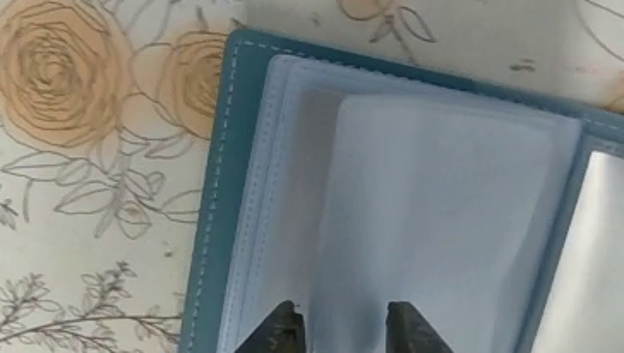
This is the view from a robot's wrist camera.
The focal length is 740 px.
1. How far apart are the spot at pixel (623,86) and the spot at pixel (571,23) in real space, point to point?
About 0.7 in
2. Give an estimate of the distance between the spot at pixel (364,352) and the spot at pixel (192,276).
About 2.3 in
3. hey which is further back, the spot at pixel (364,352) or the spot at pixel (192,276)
The spot at pixel (192,276)
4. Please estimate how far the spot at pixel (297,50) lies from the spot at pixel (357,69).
About 0.6 in
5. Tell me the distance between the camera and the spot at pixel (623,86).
About 6.4 in
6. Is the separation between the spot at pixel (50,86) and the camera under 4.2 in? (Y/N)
N
